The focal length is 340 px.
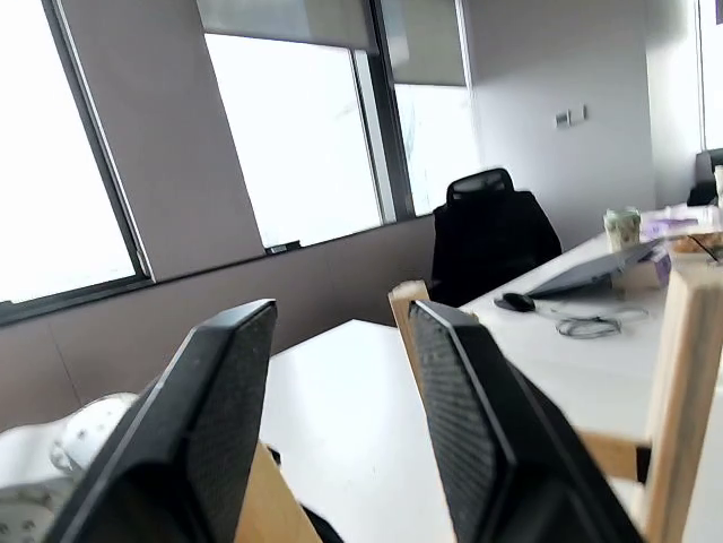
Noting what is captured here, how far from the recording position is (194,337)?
0.071 metres

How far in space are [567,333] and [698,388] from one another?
2.014 ft

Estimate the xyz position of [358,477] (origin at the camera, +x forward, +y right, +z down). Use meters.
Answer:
(0.436, 0.003, 0.238)

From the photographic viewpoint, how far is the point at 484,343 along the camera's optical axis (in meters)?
0.069

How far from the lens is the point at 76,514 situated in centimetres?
4.8

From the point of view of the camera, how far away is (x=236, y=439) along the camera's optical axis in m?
0.071

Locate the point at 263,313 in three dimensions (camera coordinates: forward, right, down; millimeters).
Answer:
(89, -24, 6)

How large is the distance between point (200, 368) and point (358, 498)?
1.354ft

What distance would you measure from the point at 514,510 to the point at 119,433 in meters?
0.066

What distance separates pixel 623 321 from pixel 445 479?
787 millimetres

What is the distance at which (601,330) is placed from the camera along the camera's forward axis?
666 mm

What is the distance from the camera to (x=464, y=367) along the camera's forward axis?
0.065m

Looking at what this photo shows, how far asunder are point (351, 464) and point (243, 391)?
442 millimetres

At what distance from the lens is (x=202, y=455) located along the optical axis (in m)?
0.059

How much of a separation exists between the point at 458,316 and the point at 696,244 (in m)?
1.213

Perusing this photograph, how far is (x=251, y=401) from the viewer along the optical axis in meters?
0.079

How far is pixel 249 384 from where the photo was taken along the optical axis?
0.077 metres

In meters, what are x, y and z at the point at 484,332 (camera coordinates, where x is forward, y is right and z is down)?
(0.071, 0.027, 0.009)
